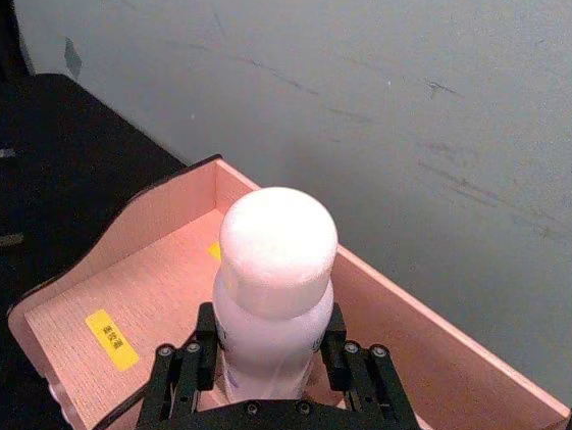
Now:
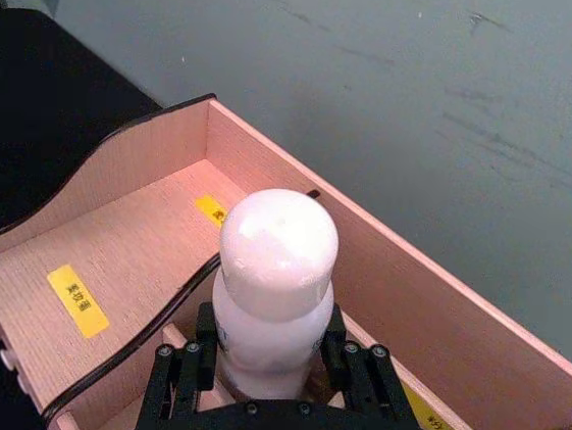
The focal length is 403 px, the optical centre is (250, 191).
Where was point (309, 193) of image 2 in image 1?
hidden
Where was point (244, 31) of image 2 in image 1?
[245, 93]
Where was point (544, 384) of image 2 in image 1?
[507, 397]
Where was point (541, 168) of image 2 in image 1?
[503, 207]
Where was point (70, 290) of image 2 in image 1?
[105, 331]
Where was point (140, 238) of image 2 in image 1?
[162, 283]
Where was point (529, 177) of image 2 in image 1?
[495, 215]
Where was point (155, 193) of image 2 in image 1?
[173, 242]
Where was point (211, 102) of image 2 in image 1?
[218, 162]
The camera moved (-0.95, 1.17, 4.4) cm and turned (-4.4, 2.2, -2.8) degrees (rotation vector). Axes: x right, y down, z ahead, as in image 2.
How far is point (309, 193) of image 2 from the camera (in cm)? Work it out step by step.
Match in image 1: hidden, so can't triangulate
Depth by eye ≈ 23.8 cm
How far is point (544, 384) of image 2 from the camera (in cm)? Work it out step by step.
Match in image 1: (507, 397)
Lens distortion: small
With the camera's turn undone = (507, 397) rotated by (4.4, -2.2, 2.8) degrees = (468, 366)
Shift in x = 468 - 544 = -76 px
Pixels from centre = 468 - 250 = 218 px
Depth = (focal length * move right - pixels from centre * move ahead) / shift = (403 * (-0.95) - 218 * 4.4) / (-76) = (-382.85 - 959.2) / (-76) = -1342.05 / (-76) = 17.7 cm
